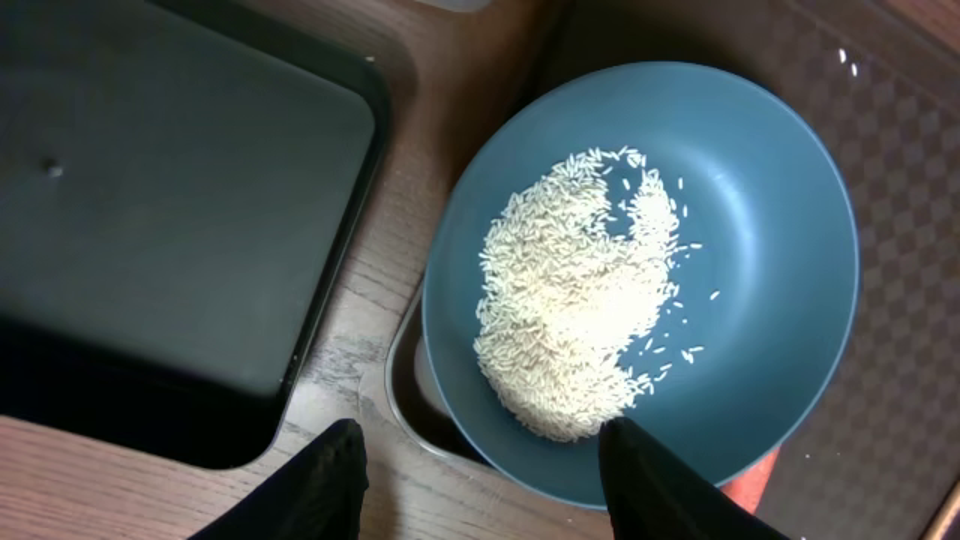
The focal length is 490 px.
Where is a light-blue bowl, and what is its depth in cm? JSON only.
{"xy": [717, 134], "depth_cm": 22.9}
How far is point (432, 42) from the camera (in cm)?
22.8
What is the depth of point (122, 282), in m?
0.23
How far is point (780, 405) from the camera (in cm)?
23.9
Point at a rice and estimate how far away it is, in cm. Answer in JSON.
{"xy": [578, 287], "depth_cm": 24.9}
